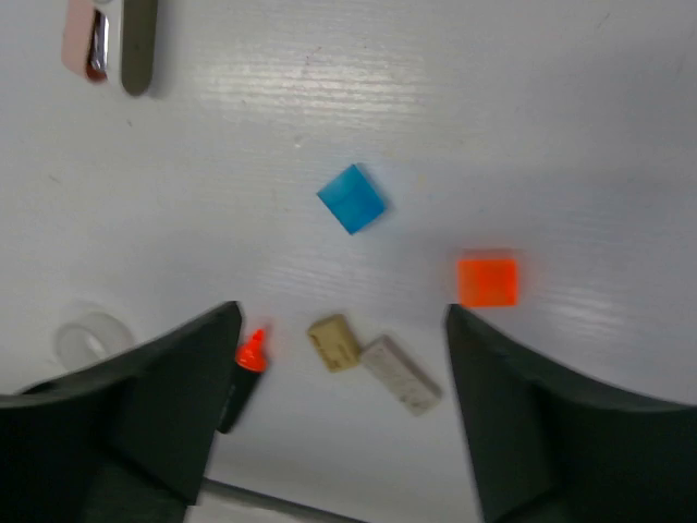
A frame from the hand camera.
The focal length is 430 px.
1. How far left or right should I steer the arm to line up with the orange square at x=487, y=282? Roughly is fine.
7 cm right
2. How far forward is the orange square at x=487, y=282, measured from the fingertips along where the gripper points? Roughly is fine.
6 cm
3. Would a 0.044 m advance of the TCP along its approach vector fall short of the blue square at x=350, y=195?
Yes
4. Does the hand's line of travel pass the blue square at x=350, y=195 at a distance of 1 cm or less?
No
